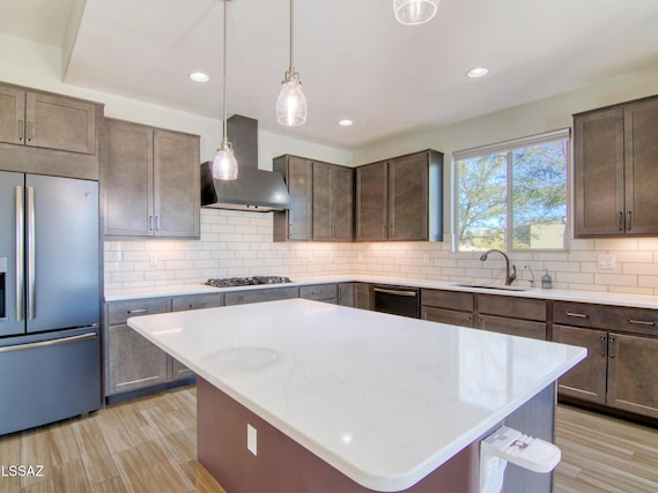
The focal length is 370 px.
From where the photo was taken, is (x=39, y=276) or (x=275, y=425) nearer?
(x=275, y=425)

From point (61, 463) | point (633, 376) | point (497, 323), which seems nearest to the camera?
point (61, 463)

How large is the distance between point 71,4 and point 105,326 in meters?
2.29

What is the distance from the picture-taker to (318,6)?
81.0 inches

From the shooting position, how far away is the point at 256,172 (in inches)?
154

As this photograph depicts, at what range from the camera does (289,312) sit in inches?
84.5

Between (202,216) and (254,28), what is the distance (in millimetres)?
2127

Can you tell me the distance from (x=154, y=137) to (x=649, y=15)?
367 centimetres

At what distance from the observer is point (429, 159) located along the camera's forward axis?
411cm

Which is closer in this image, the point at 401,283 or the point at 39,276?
the point at 39,276

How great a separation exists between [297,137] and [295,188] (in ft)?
2.54

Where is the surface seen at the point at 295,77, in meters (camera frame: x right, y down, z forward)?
(-0.15, -0.75, 1.61)

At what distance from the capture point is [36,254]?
2.45 m

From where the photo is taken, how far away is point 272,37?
7.75ft

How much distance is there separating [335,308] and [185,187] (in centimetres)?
210

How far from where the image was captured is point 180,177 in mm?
3453

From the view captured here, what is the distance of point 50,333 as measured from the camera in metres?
2.51

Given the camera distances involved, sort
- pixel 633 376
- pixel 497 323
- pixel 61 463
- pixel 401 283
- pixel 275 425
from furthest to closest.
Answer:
1. pixel 401 283
2. pixel 497 323
3. pixel 633 376
4. pixel 61 463
5. pixel 275 425

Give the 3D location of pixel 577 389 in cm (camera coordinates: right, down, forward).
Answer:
(192, 111, 292)

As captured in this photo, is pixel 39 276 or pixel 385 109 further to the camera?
pixel 385 109

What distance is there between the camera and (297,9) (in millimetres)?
2083

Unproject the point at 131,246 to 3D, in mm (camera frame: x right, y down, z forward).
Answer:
(-1883, -1, 3392)

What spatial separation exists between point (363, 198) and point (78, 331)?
3.44 meters
